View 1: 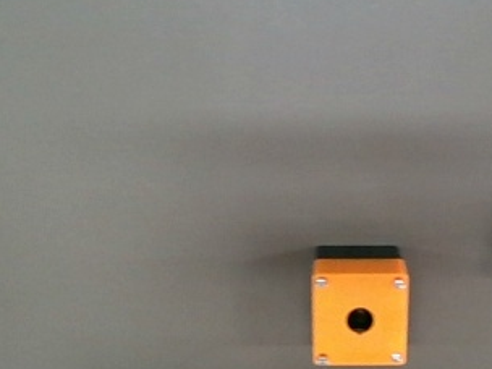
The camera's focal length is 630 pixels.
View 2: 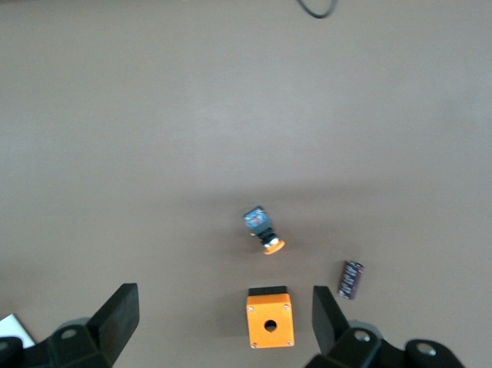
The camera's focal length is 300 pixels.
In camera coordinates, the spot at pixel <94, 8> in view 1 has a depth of 19.9 inches.
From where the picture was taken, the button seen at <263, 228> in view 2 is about 20.1 inches away.
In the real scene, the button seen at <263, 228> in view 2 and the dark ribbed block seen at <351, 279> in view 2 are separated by 7.0 inches, point to point.
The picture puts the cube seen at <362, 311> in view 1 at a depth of 19.6 inches.
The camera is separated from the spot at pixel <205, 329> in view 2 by 22.1 inches.
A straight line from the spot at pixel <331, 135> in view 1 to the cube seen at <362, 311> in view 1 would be 5.7 inches long.
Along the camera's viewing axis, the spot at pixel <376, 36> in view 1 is 18.8 inches out.
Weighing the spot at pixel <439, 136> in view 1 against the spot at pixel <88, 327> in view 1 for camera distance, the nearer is the spot at pixel <439, 136> in view 1.
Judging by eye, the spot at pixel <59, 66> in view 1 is 20.5 inches from the camera.
